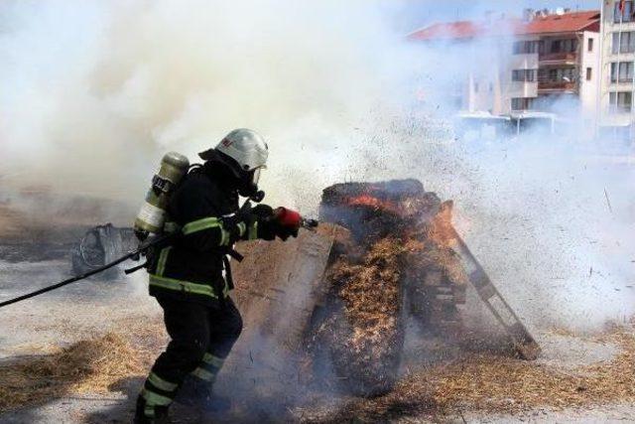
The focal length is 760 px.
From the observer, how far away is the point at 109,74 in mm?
17141

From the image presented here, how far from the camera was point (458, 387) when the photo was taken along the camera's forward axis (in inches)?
209

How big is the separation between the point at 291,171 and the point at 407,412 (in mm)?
7752

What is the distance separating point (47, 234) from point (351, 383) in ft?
28.7

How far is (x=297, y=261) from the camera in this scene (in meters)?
5.52

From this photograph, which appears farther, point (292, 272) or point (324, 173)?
point (324, 173)

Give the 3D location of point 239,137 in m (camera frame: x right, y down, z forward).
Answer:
(-0.47, -0.45, 4.57)

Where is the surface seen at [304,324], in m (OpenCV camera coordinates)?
(-0.09, 0.79, 5.36)

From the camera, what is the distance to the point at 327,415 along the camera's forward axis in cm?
487

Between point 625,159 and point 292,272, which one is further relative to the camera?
point 625,159

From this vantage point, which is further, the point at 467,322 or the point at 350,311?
the point at 467,322

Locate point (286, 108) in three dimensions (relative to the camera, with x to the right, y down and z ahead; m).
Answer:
(-0.63, -2.08, 15.27)

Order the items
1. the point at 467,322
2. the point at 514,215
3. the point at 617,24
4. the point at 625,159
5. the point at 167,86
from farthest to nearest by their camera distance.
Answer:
1. the point at 617,24
2. the point at 625,159
3. the point at 167,86
4. the point at 514,215
5. the point at 467,322

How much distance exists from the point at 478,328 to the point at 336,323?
1.50 metres

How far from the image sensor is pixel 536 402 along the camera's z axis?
16.8ft

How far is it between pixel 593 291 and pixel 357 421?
391cm

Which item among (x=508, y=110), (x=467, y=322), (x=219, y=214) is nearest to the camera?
(x=219, y=214)

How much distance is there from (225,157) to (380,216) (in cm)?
167

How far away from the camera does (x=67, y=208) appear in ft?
50.9

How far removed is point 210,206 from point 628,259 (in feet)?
23.4

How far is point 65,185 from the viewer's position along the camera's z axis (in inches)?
723

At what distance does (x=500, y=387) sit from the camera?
5.35 m

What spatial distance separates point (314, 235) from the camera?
554 cm
